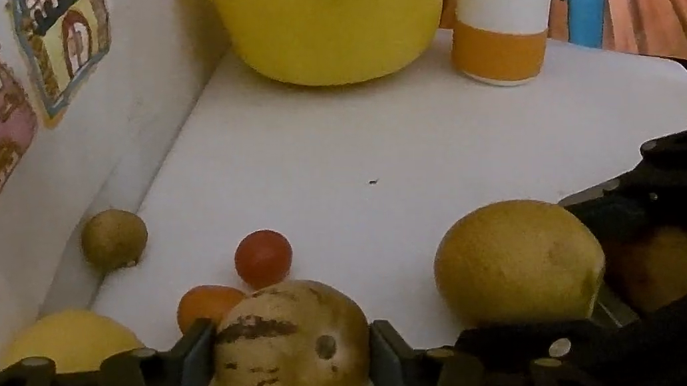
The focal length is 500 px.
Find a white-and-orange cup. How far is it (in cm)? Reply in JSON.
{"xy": [500, 10], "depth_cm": 31.9}
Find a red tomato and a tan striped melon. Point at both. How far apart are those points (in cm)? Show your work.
Red tomato: pixel (264, 258), depth ≈ 20.3 cm
Tan striped melon: pixel (291, 355), depth ≈ 13.1 cm
Difference across the image ≈ 2.3 cm
Depth difference = 20.3 − 13.1 = 7.2 cm
Straight-line distance = √(difference across the image² + depth difference²) = √(2.3² + 7.2²) = 7.6 cm
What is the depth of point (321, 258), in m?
0.224
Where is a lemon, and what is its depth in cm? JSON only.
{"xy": [74, 341], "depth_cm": 12.8}
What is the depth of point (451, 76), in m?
0.372
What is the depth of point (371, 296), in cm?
20.3
